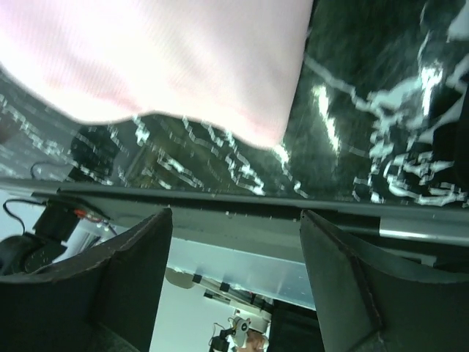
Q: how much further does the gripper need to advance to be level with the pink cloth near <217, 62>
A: ~0.037 metres
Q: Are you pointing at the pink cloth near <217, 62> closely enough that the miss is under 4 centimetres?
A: No
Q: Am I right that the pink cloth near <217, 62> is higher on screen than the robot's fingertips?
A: Yes
